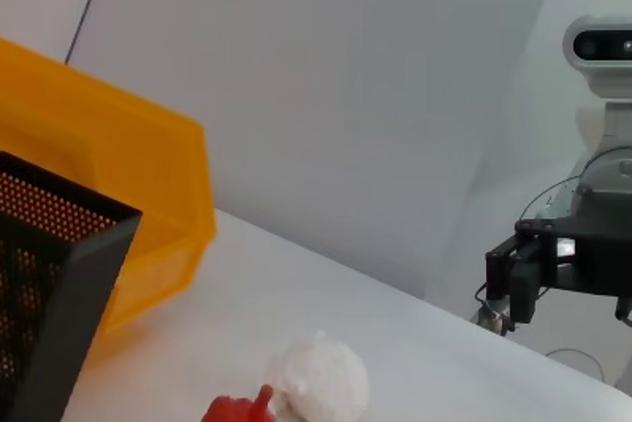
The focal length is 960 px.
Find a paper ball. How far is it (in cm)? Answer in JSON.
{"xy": [323, 383], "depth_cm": 54.3}
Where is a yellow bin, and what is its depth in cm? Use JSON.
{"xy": [49, 129], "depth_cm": 47.2}
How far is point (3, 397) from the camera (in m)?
0.37
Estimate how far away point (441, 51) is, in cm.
88.8
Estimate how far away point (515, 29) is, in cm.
87.9
